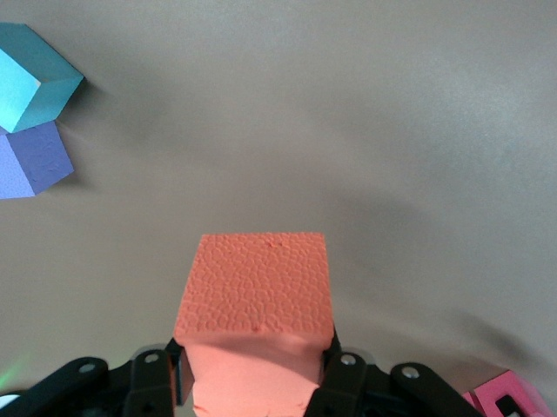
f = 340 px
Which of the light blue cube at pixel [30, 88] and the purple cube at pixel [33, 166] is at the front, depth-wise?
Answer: the light blue cube
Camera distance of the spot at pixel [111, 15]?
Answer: about 29.3 cm
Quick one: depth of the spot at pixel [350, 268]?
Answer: about 40.5 cm
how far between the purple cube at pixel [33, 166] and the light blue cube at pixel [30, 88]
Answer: about 7.7 cm
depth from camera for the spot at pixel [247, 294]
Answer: about 13.2 cm
